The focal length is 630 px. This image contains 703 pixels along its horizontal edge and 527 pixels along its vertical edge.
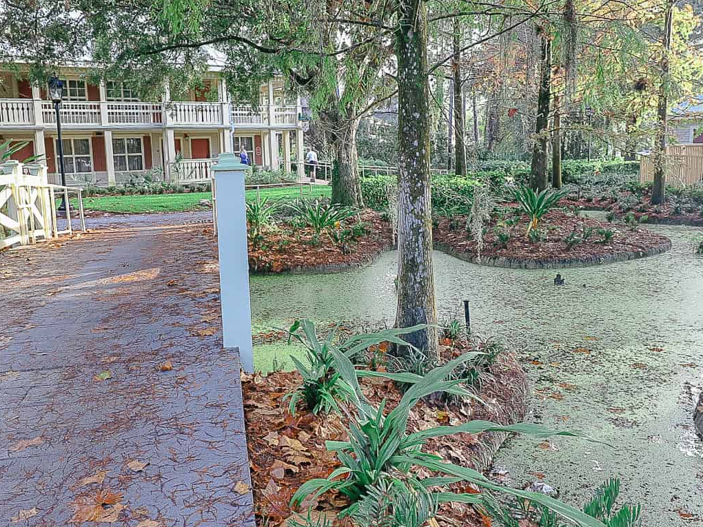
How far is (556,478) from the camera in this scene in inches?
130

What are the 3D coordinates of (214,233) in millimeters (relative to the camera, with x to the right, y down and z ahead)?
(-2058, -458, 9309)

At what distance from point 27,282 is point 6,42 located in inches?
368

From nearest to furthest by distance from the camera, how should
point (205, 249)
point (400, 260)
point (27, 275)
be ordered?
point (400, 260) < point (27, 275) < point (205, 249)

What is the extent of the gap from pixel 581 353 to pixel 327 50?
10.5 ft

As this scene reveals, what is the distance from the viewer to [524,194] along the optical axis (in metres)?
9.70

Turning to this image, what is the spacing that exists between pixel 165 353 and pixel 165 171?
19.1m

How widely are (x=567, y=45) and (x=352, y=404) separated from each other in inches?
123

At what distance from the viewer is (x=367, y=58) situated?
6616 mm

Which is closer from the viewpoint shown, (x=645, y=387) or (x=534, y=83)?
(x=645, y=387)

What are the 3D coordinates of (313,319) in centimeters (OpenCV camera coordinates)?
(-37, 54, 606)

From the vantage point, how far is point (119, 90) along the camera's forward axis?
851 inches

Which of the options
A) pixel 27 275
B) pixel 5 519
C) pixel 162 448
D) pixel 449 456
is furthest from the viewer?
pixel 27 275

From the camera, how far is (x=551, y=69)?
854 cm

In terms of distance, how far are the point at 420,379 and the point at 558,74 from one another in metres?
9.50

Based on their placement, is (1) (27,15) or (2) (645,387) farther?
(1) (27,15)

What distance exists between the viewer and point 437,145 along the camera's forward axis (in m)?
26.7

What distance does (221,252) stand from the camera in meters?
3.63

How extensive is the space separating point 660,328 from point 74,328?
16.3 feet

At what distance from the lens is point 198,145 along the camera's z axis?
25.0 meters

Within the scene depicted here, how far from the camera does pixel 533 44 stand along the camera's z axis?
7165mm

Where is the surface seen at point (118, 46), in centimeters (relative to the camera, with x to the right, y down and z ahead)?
(-412, -383, 1080)

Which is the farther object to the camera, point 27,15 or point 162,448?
point 27,15
